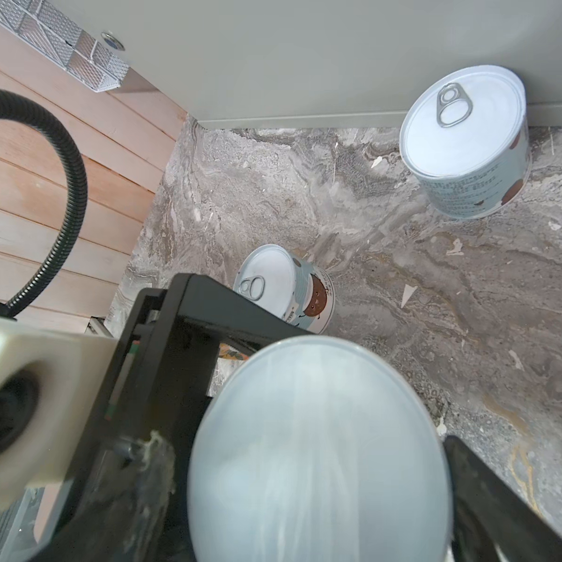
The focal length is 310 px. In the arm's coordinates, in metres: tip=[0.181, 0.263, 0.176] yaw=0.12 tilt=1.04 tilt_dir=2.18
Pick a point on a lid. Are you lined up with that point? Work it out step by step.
Lid: pixel (316, 453)
Where the gripper would land, going straight down: (298, 454)
Offset right in the picture ≈ 0.009 m
Offset up in the picture ≈ 0.001 m
Picture right, in the arm's axes = (cos(yaw), sin(yaw)) = (cos(0.12), sin(0.12)) = (0.993, 0.120)
Picture up, in the arm's axes = (-sin(yaw), cos(yaw)) = (-0.120, 0.993)
Move = offset right * picture right + offset up * picture up = 0.009 * (0.993, 0.120) + 0.001 * (-0.120, 0.993) = (0.009, 0.002) m
New position = tip + move = (0.181, 0.263) + (0.009, 0.002) = (0.190, 0.265) m
Length of the move = sqrt(0.009^2 + 0.002^2) = 0.009 m
Lined up (within 0.02 m)? 0.009 < 0.02, so yes
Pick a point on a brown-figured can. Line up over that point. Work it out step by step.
Brown-figured can: pixel (292, 287)
Where the gripper would land, going straight down: (298, 454)
Offset right in the picture ≈ -0.085 m
Offset up in the picture ≈ 0.100 m
Picture right, in the arm's axes = (cos(yaw), sin(yaw)) = (cos(0.12), sin(0.12)) = (0.993, 0.120)
Picture up, in the arm's axes = (-sin(yaw), cos(yaw)) = (-0.120, 0.993)
Move = offset right * picture right + offset up * picture up = -0.085 * (0.993, 0.120) + 0.100 * (-0.120, 0.993) = (-0.096, 0.089) m
New position = tip + move = (0.181, 0.263) + (-0.096, 0.089) = (0.085, 0.352) m
Length of the move = sqrt((-0.096)^2 + 0.089^2) = 0.131 m
Lined up before moving (within 0.02 m)? 0.131 >= 0.02, so no
